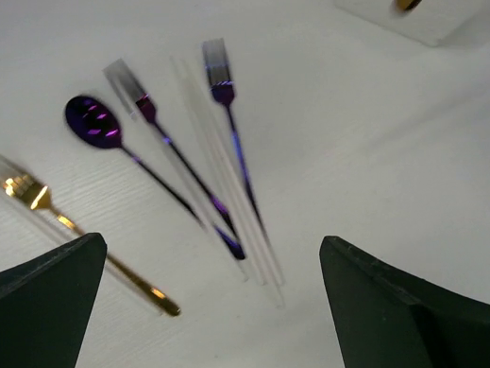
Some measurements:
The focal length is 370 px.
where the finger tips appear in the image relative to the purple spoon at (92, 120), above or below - below
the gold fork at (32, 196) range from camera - 32.9 centimeters
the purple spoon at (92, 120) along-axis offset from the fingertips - 17.6 centimeters
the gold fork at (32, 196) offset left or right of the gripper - left 16.8 centimeters
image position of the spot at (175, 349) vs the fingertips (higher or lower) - lower
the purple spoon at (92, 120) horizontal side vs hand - left
